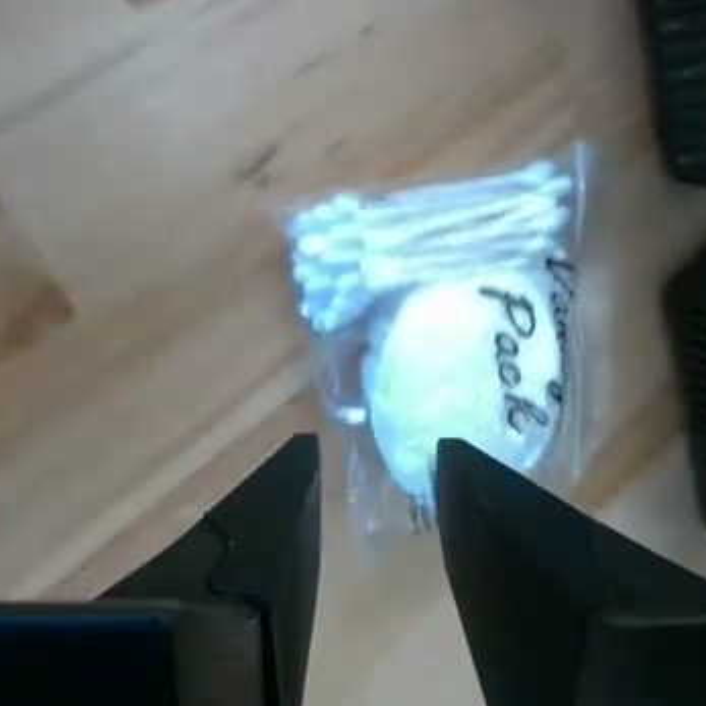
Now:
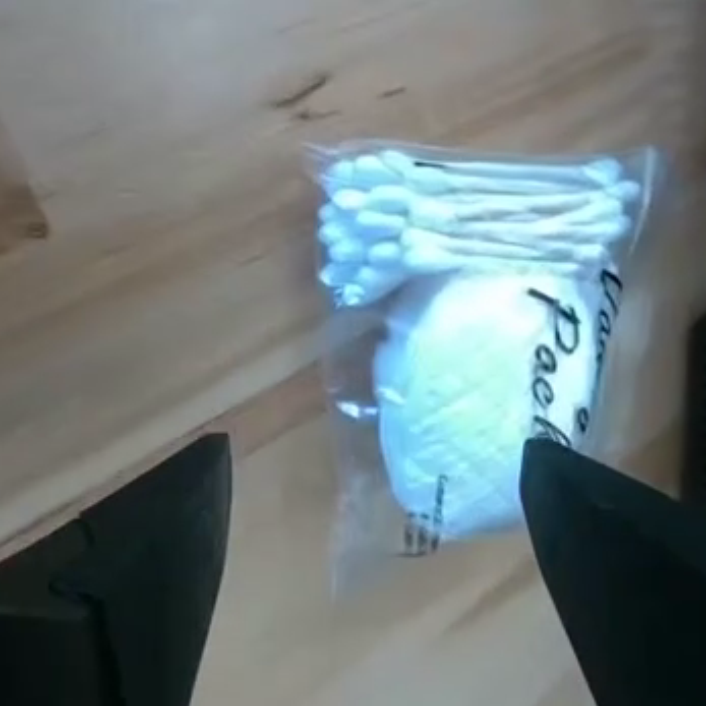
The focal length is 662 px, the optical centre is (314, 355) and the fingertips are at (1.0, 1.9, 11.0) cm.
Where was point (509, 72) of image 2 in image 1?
[440, 104]
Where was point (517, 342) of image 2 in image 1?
[477, 335]
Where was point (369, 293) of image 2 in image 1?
[341, 317]
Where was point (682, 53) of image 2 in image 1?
[599, 52]
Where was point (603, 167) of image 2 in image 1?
[536, 169]
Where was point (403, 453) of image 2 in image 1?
[395, 444]
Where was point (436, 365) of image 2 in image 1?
[410, 366]
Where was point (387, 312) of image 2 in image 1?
[366, 328]
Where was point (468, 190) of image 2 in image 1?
[415, 214]
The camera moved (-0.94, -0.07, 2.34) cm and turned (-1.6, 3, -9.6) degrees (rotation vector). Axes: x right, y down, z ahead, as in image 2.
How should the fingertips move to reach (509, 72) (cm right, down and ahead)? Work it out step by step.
Match in image 1: (440, 104)
Lens distortion: small
Without the rotation = (440, 104) rotated by (1.6, -3, 9.6) degrees = (447, 107)
Shift in x = 447 - 509 = -62 px
Pixels from centre = 447 - 314 = 133 px
Depth = (focal length * move right - pixels from centre * move ahead) / shift = (662 * (-0.94) - 133 * 2.34) / (-62) = (-622.28 - 311.22) / (-62) = -933.5 / (-62) = 15.1 cm
Right of the camera = (x - centre x) * depth / focal length = (509 - 314) * 15.1 / 662 = 4.4 cm
Down from the camera = (y - centre y) * depth / focal length = (72 - 355) * 15.1 / 662 = -6.5 cm
Offset = (right, down, depth) - fingertips = (4.4, -6.5, 15.1) - (1.0, 1.9, 11.0) = (3.4, -8.4, 4.1) cm
Between the fingers? no
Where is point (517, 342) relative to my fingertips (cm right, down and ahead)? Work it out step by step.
Match in image 1: (477, 335)
Lens distortion: small
Without the rotation = (477, 335) rotated by (1.6, -3, 9.6) degrees = (443, 341)
Shift in x = 443 - 517 = -74 px
Pixels from centre = 443 - 314 = 129 px
Depth = (focal length * move right - pixels from centre * move ahead) / shift = (662 * (-0.94) - 129 * 2.34) / (-74) = (-622.28 - 301.86) / (-74) = -924.14 / (-74) = 12.5 cm
Right of the camera = (x - centre x) * depth / focal length = (517 - 314) * 12.5 / 662 = 3.8 cm
Down from the camera = (y - centre y) * depth / focal length = (342 - 355) * 12.5 / 662 = -0.2 cm
Offset = (right, down, depth) - fingertips = (3.8, -0.2, 12.5) - (1.0, 1.9, 11.0) = (2.8, -2.1, 1.5) cm
Between the fingers? no
